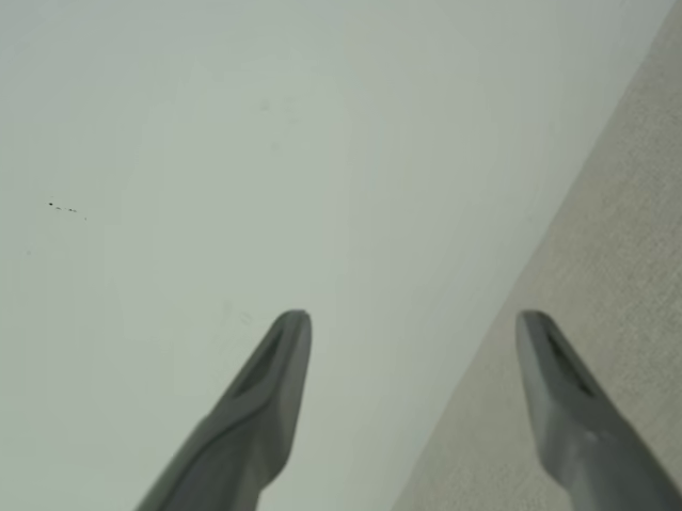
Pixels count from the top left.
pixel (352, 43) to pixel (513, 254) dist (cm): 31.6
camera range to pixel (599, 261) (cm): 30.2
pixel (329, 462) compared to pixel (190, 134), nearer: pixel (190, 134)
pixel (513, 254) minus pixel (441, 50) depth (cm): 9.5
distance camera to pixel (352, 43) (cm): 57.0
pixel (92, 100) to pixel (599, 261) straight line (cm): 59.3
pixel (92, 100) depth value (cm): 65.2
